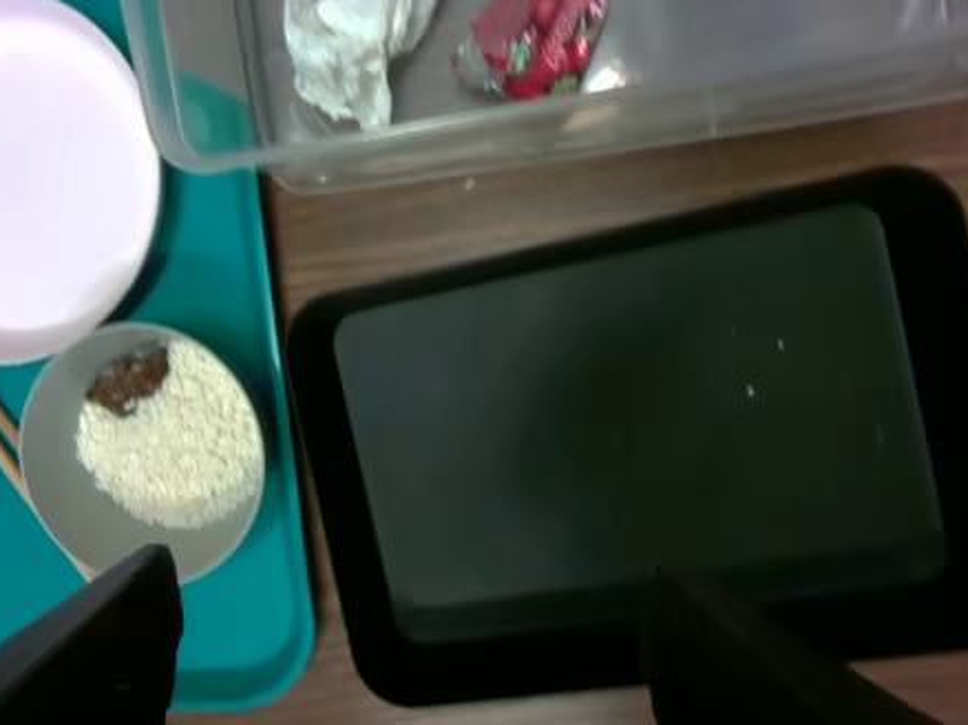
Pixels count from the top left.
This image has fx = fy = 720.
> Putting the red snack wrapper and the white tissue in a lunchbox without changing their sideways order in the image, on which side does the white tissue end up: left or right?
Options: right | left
left
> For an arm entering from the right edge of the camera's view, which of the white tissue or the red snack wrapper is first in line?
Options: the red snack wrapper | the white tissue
the red snack wrapper
